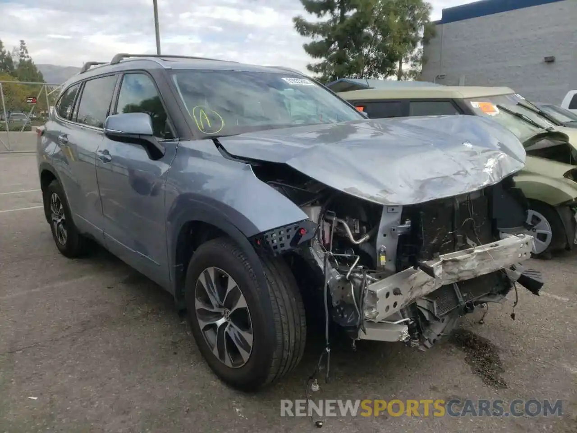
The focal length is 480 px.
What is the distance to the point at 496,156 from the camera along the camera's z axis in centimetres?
292

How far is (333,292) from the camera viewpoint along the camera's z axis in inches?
92.8

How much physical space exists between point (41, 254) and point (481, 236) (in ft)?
15.2

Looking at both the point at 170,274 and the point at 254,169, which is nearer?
the point at 254,169

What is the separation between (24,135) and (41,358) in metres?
19.6

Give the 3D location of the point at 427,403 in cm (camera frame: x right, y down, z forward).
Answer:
(79, 106, 271)

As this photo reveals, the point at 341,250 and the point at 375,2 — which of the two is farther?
the point at 375,2

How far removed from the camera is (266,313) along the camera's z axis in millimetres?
2412

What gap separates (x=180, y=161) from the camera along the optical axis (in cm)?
292

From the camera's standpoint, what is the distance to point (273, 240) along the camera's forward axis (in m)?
2.27

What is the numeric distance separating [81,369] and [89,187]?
1658 millimetres

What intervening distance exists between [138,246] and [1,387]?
1.19 meters

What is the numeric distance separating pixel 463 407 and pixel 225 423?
4.34 feet

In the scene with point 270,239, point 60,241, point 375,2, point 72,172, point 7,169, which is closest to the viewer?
point 270,239

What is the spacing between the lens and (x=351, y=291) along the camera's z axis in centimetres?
229

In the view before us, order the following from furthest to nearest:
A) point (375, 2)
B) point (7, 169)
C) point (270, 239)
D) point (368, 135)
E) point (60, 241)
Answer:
1. point (375, 2)
2. point (7, 169)
3. point (60, 241)
4. point (368, 135)
5. point (270, 239)

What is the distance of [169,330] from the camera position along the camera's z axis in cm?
356

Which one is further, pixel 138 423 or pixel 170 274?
pixel 170 274

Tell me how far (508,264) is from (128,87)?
2.99 meters

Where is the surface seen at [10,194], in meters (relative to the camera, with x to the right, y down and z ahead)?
(-5.29, -0.42, 9.09)

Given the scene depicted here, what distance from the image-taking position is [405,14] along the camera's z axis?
80.0ft

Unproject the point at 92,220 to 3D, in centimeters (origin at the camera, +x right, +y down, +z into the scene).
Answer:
(-171, 3, 418)

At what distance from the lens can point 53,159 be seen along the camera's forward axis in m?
4.83
